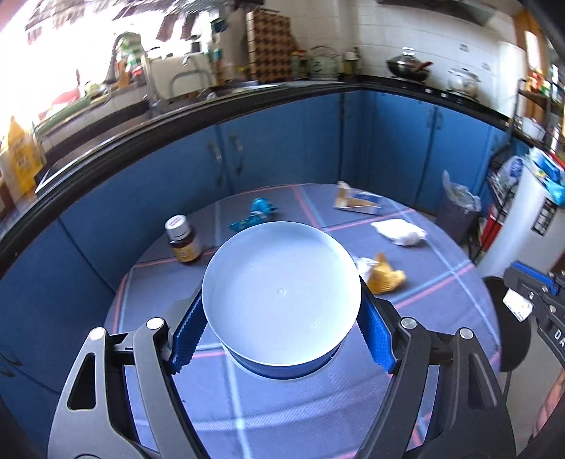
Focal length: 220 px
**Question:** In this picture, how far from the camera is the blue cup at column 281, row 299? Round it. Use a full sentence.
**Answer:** Along the camera's viewing axis, the blue cup at column 281, row 299 is 9 centimeters out.

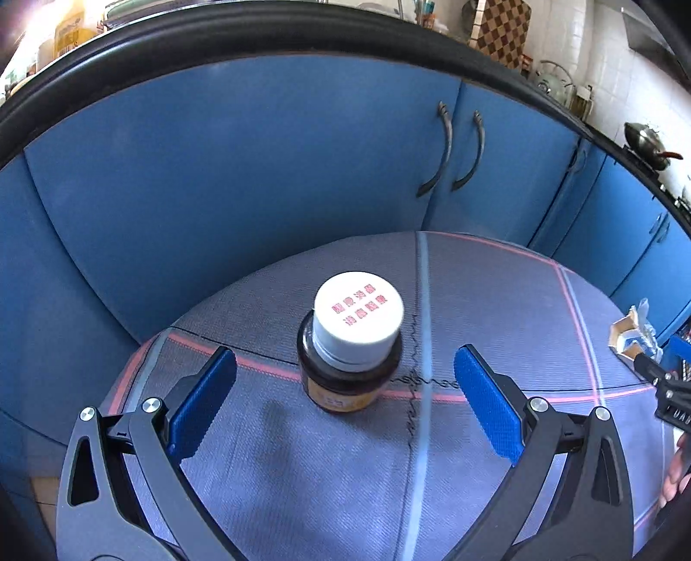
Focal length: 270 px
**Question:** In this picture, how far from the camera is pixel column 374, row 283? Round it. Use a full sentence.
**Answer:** Along the camera's viewing axis, pixel column 374, row 283 is 10 centimeters out.

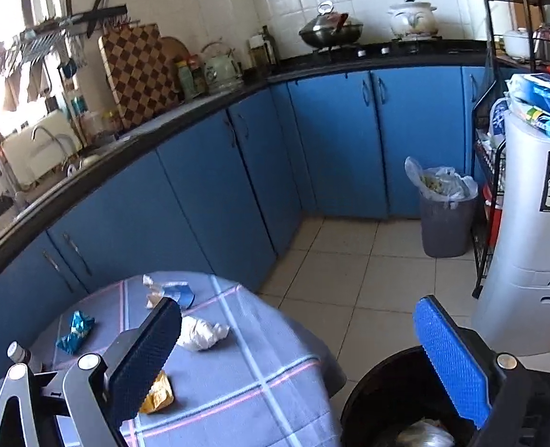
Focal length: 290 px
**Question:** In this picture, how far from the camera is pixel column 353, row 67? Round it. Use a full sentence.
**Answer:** Along the camera's viewing axis, pixel column 353, row 67 is 103 centimeters out.

